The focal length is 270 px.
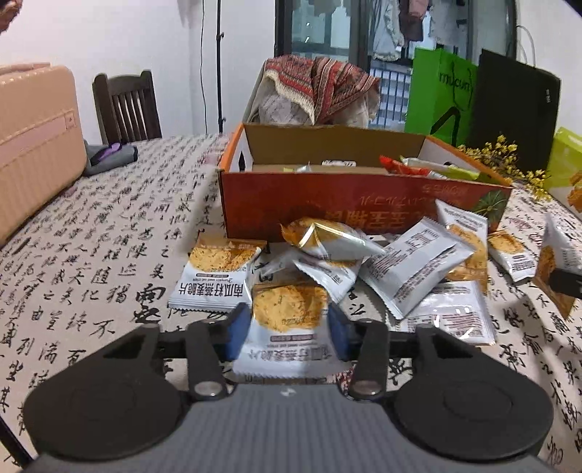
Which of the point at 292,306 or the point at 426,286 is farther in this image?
the point at 426,286

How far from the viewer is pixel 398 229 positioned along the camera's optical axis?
25.7 cm

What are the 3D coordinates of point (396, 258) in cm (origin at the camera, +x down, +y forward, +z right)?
(1.2, 20.3, 8.5)

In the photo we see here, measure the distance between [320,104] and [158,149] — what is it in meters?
0.753

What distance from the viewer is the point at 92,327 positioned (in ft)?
0.518

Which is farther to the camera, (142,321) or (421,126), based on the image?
(421,126)

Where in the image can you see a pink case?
(32, 145)

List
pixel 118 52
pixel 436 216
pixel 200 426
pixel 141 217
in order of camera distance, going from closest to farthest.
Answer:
pixel 200 426
pixel 436 216
pixel 141 217
pixel 118 52

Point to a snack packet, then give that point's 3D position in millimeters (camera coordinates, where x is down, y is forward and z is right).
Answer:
[291, 320], at (43, 147, 1)

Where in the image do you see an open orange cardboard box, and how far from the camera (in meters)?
[357, 207], 0.238 meters

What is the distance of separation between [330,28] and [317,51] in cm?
22.6

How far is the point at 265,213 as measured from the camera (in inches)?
9.21

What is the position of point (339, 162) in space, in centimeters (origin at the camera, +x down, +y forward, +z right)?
(-13.6, 44.2, 8.5)

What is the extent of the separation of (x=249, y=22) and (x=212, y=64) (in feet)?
1.318

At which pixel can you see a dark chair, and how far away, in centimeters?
(125, 106), 76.0 centimeters

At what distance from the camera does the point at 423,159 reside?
43.0 cm

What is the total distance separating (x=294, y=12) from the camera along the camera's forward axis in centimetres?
149.7

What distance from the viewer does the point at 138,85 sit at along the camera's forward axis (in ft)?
2.723

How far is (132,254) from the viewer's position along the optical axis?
23.3 cm

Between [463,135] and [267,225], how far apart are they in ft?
2.162

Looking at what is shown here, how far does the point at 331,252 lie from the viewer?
0.639 feet
